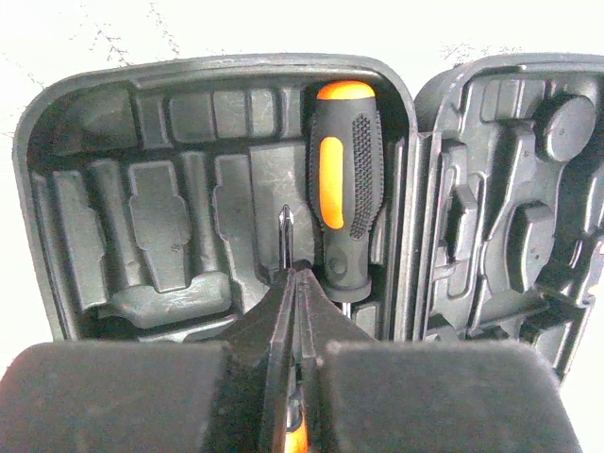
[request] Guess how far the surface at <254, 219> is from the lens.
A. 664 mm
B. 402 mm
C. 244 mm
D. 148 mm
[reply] D
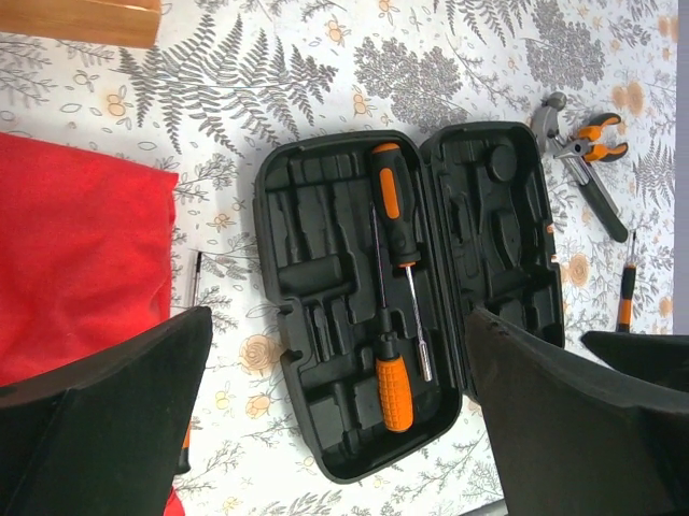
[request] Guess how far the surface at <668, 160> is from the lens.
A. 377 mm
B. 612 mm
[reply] B
